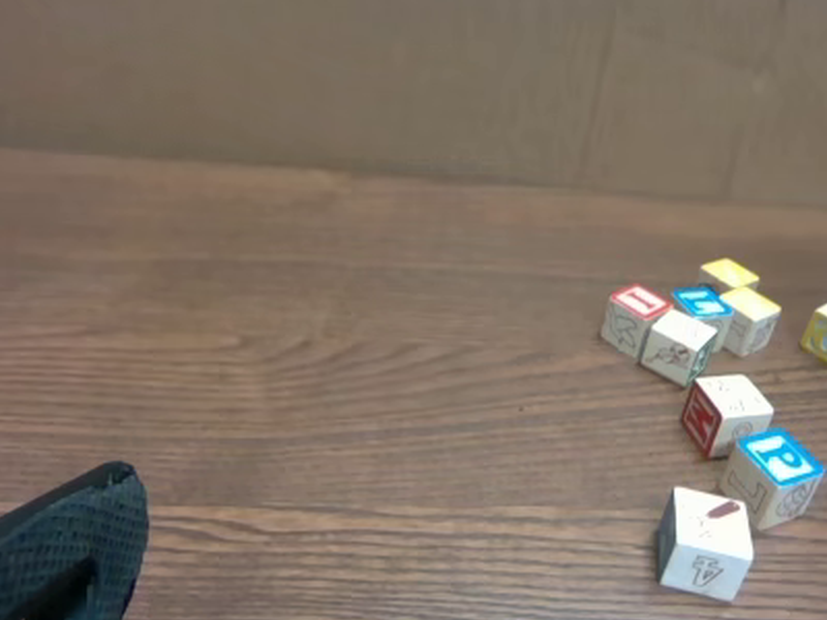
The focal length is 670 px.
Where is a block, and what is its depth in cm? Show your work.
Location: (706, 552)
Opposite edges: (693, 593), (717, 496)
Size in pixels = sqrt((717 - 693)**2 + (593 - 496)**2) = 100 px
Physical size ~ 4.0 cm
Distance from the camera = focal length * physical size / size in pixels = 670 * 4.0 / 100 = 26.8 cm
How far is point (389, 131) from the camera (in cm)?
60.0
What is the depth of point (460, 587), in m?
0.266
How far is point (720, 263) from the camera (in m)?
0.469
